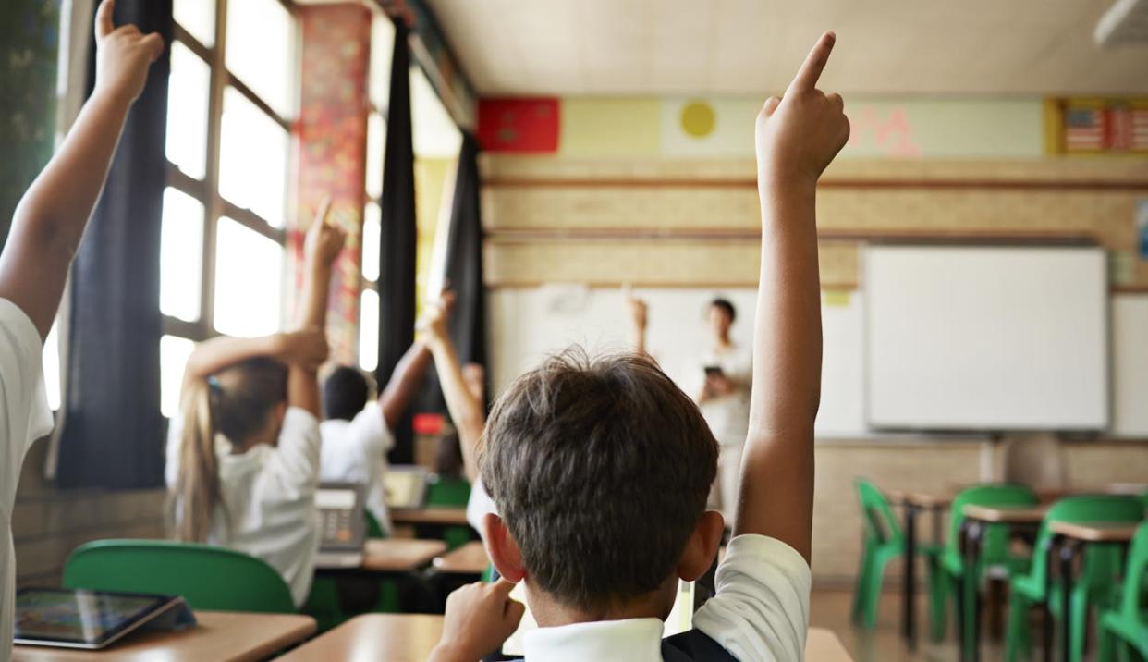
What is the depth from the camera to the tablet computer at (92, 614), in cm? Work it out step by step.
Opposite edges: (15, 611), (195, 623)
Actual size across the line of sight ≈ 24.4 cm
Size in the image = √((195 - 15)² + (623 - 611)²) = 180 px
Focal length ≈ 1010 px
Distance from the camera = focal length · actual size / size in the image = 1010 · 24.4 / 180 = 136.9 cm
